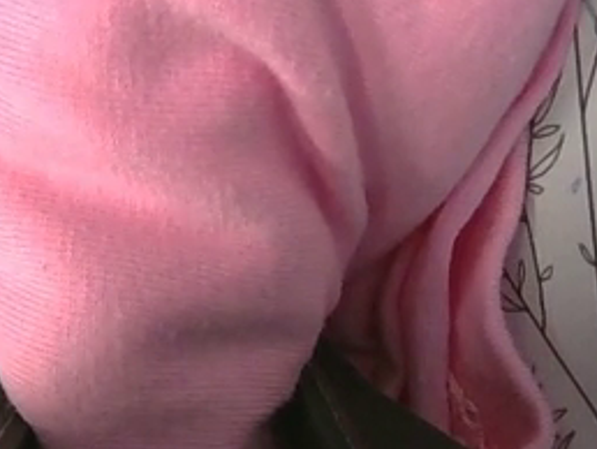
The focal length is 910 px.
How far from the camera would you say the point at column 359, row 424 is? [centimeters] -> 9.8 cm
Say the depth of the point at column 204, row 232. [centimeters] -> 9.4 cm
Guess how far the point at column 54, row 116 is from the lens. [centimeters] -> 9.2 cm
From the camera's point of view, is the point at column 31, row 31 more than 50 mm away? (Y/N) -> Y
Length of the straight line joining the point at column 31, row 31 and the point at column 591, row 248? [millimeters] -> 72 mm
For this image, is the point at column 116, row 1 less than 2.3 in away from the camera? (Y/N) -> N
